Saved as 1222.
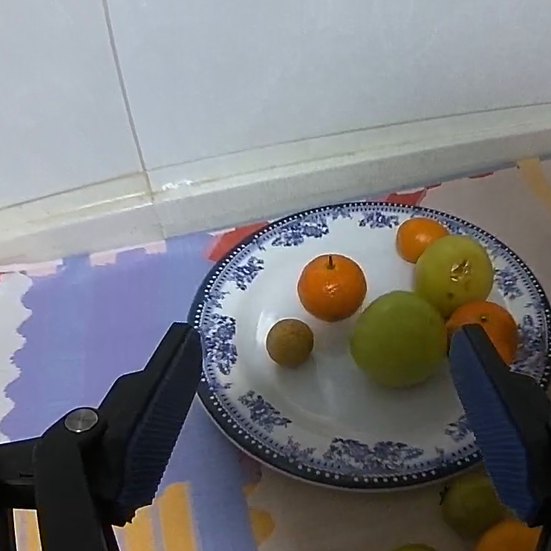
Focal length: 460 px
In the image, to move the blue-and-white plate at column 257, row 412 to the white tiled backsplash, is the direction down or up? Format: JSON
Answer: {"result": "up"}
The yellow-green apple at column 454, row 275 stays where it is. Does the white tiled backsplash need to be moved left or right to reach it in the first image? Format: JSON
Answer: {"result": "right"}
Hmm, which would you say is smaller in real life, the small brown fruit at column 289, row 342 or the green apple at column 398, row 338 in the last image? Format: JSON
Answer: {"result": "small brown fruit"}
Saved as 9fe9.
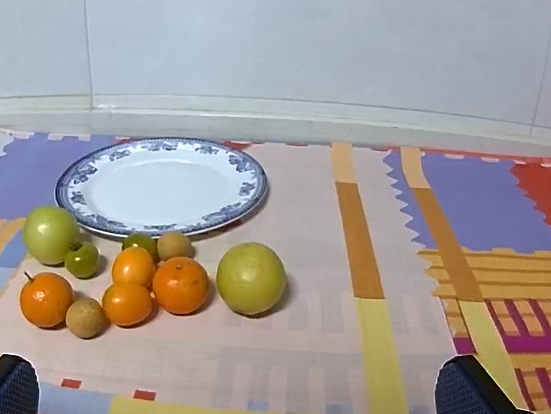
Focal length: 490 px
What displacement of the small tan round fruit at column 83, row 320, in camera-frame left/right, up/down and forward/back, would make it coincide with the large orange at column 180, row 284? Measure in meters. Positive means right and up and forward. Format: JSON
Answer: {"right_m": 0.066, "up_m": 0.023, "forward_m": 0.021}
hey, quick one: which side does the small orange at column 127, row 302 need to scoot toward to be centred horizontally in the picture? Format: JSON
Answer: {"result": "right"}
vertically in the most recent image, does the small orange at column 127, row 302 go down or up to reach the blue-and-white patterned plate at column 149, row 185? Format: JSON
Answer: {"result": "up"}
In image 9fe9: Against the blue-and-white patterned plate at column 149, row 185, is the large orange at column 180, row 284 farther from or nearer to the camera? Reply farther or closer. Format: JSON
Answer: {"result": "closer"}
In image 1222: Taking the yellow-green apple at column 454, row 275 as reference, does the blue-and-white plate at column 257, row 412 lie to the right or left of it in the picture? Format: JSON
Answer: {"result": "left"}
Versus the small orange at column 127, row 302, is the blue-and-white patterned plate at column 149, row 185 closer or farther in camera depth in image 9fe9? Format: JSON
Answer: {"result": "farther"}
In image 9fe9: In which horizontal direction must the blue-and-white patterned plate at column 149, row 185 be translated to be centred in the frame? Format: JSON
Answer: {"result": "right"}
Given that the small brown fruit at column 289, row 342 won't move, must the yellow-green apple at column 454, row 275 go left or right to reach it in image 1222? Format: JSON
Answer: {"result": "left"}
